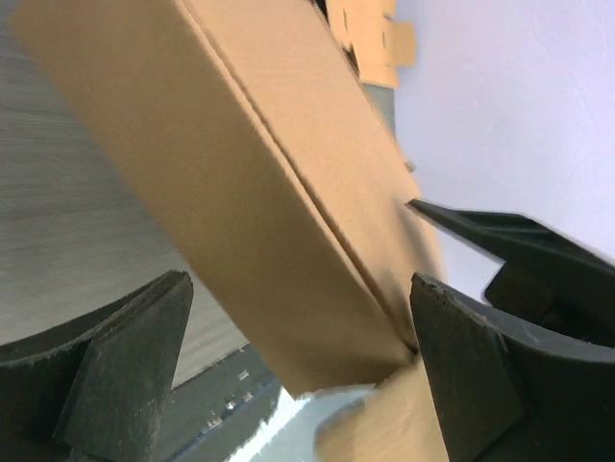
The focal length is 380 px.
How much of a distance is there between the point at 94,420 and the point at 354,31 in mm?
664

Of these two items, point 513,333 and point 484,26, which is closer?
point 513,333

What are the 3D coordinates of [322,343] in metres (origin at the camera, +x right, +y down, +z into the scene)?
(0.006, 0.049, 0.169)

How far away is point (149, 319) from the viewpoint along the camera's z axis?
0.357 feet

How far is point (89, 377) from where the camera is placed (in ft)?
0.259

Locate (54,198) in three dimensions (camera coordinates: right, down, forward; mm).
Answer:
(-167, -22, 245)

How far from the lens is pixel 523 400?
73 millimetres

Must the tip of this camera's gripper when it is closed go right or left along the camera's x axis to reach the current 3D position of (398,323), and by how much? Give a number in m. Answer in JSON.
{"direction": "right", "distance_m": 0.044}

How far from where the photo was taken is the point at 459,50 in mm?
772

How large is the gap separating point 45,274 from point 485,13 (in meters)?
0.856

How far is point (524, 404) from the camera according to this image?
72mm

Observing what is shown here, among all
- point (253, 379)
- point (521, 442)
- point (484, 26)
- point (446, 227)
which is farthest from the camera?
point (484, 26)

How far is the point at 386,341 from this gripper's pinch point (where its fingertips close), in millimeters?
54

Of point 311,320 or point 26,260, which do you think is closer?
point 311,320

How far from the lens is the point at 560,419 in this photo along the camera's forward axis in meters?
0.063

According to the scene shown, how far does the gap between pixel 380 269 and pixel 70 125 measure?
22.8cm

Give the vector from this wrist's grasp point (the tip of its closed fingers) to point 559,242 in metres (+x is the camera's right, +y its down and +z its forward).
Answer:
(0.137, -0.013, 0.049)

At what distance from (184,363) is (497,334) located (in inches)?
12.38

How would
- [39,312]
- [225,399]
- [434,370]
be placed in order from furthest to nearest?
[225,399] > [39,312] > [434,370]

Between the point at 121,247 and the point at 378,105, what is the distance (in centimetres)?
57.3

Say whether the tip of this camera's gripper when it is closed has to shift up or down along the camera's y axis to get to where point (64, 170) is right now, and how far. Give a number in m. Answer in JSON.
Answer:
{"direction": "up", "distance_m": 0.060}

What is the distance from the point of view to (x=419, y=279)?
138 millimetres

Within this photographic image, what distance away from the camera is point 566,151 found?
70.9 cm

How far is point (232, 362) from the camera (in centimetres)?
39.4

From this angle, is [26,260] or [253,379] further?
[253,379]

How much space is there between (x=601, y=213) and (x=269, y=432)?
2.298 ft

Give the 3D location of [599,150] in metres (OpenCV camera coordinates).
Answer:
(0.534, -0.151, 0.684)
